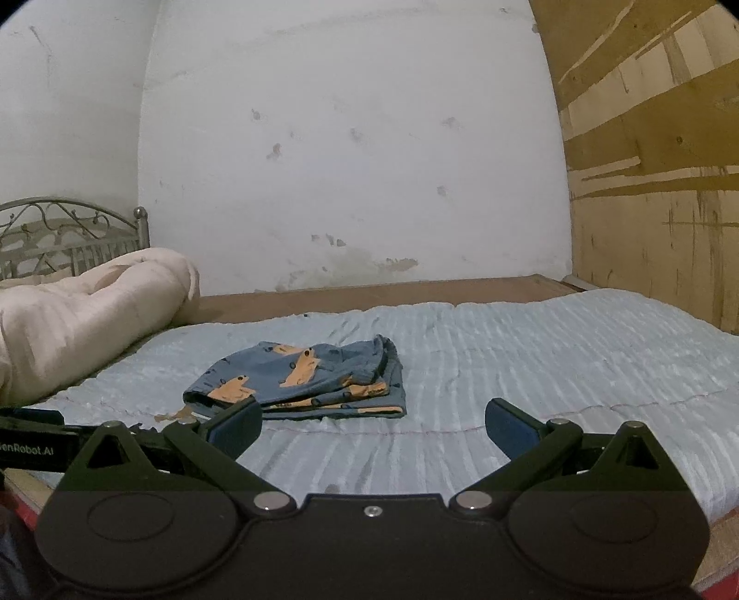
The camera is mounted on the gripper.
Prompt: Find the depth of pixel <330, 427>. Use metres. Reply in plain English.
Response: Somewhere near 0.31 m.

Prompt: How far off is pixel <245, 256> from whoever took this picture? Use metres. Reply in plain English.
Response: 1.64 m, roughly.

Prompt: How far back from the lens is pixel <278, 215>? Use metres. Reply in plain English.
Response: Estimated at 1.56 m.

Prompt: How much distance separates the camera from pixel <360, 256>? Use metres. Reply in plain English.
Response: Close to 1.56 m.

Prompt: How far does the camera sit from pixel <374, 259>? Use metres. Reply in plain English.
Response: Estimated at 1.55 m.

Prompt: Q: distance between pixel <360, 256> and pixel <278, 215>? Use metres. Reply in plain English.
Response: I get 0.45 m.

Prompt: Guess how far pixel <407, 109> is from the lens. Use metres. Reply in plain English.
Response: Roughly 1.36 m from the viewpoint.

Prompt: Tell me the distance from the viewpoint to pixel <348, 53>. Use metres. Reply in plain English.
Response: It's 1.32 m away.

